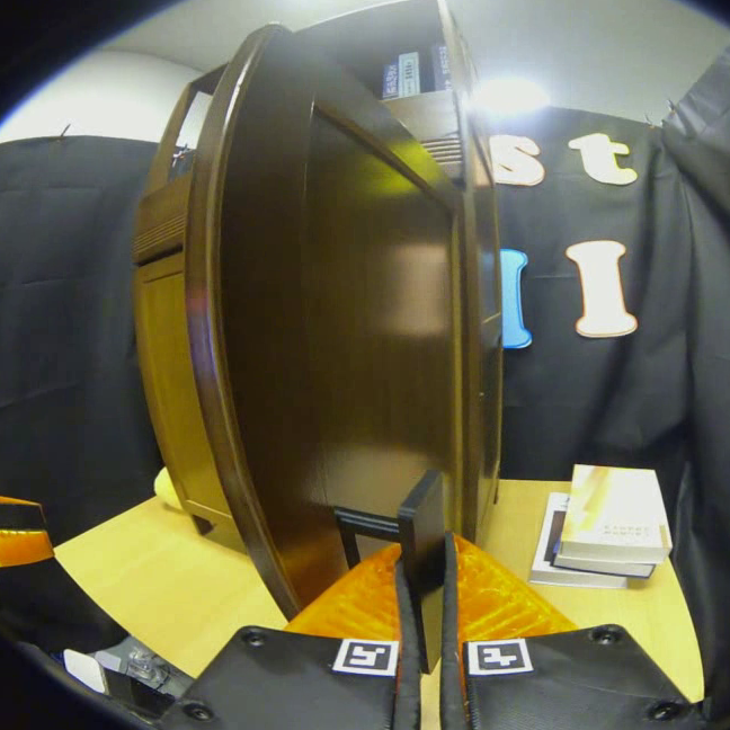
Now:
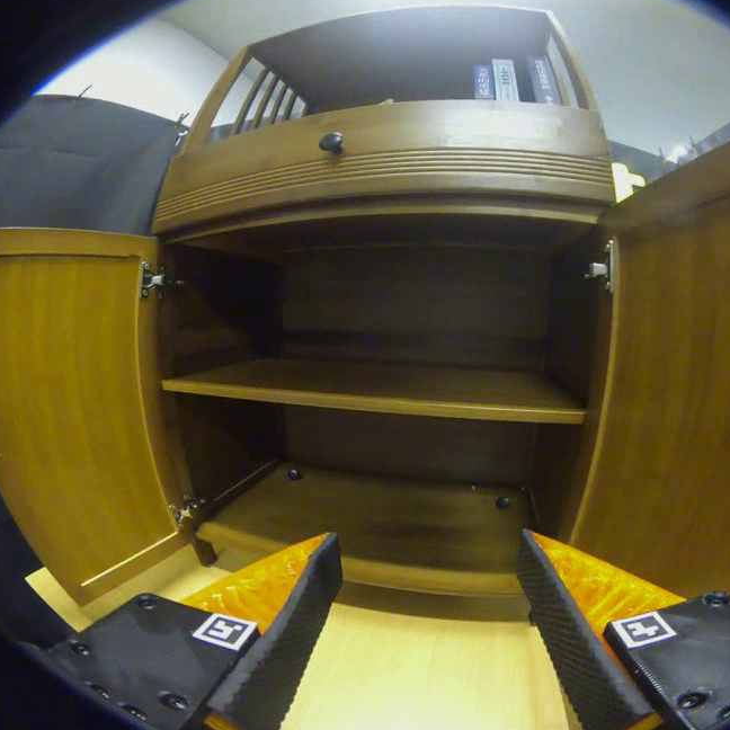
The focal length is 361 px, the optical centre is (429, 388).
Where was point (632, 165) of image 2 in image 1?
[617, 134]
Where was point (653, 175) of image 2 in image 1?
[637, 141]
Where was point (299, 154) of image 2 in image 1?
hidden
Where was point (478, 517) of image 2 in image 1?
hidden
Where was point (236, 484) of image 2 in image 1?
hidden
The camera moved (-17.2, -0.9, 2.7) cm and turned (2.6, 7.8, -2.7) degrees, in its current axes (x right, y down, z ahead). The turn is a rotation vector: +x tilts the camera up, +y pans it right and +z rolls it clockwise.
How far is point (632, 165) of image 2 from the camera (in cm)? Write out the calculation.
Match in image 1: (617, 134)
Lens distortion: too large to triangulate
Estimated depth ≈ 88.1 cm
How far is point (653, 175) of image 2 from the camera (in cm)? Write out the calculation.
Match in image 1: (637, 141)
Lens distortion: too large to triangulate
Estimated depth ≈ 87.2 cm
